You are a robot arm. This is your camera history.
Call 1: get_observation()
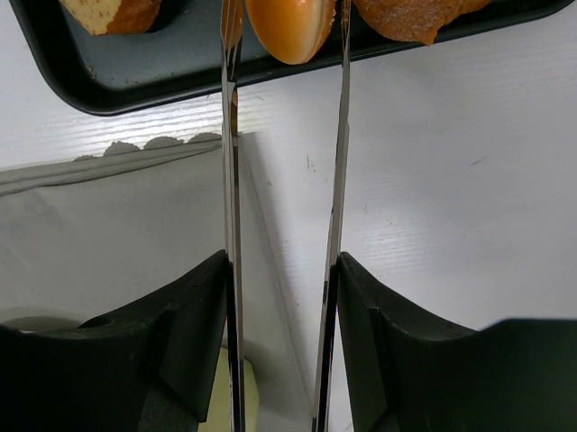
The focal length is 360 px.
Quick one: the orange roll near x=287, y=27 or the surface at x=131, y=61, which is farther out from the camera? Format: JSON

{"value": "surface at x=131, y=61"}

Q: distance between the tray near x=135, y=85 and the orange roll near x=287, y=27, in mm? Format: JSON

{"value_mm": 129}

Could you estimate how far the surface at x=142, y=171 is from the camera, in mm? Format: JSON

{"value_mm": 246}

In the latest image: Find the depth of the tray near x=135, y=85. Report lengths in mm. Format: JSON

{"value_mm": 245}

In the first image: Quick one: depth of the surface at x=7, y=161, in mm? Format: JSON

{"value_mm": 270}

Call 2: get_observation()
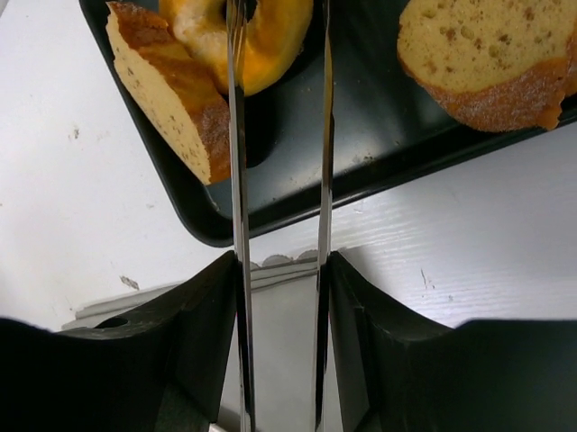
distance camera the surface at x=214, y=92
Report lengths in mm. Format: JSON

{"value_mm": 201}

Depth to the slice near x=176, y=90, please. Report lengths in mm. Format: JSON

{"value_mm": 189}

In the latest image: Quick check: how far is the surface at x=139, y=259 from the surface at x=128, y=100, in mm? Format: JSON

{"value_mm": 172}

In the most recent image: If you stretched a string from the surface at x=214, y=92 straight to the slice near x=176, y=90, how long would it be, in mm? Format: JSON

{"value_mm": 22}

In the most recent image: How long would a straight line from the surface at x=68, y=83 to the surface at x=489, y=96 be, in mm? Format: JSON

{"value_mm": 371}

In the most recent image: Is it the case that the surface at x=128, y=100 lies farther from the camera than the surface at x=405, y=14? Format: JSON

{"value": true}

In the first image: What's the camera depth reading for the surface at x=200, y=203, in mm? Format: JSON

{"value_mm": 252}

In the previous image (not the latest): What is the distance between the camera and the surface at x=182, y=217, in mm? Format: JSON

{"value_mm": 260}

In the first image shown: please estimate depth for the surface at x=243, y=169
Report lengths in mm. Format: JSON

{"value_mm": 249}

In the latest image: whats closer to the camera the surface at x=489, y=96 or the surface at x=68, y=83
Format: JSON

{"value": "surface at x=489, y=96"}

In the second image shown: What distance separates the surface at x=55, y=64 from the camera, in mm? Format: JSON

{"value_mm": 345}

